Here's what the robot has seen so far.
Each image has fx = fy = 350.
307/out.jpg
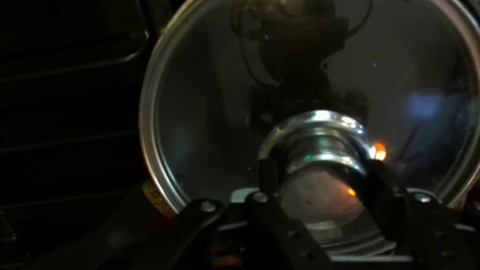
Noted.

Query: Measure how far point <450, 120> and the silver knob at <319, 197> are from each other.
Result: approx 3.5 inches
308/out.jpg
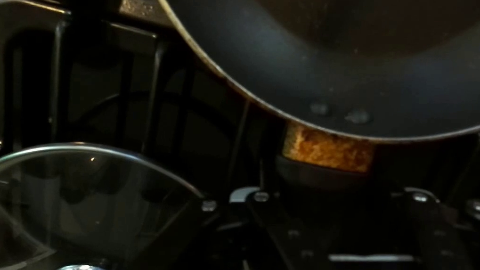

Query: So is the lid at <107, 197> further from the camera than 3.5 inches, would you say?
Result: yep
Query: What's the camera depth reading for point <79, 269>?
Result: Looks like 7.9 inches.
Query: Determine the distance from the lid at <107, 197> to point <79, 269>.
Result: approx 1.7 inches
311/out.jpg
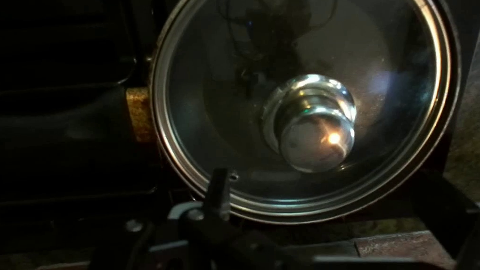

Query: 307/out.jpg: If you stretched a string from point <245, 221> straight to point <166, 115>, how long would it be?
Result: Roughly 3.6 inches.
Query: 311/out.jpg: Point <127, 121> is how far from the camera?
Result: It's 9.3 inches away.
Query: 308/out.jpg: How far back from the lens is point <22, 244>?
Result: Roughly 8.8 inches.
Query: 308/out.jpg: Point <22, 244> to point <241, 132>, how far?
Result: The distance is about 6.3 inches.
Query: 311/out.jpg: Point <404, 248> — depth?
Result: 15.7 inches from the camera.
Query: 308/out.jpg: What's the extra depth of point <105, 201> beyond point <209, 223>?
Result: Approximately 3.9 inches.
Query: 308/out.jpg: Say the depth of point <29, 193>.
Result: I'd estimate 8.2 inches.
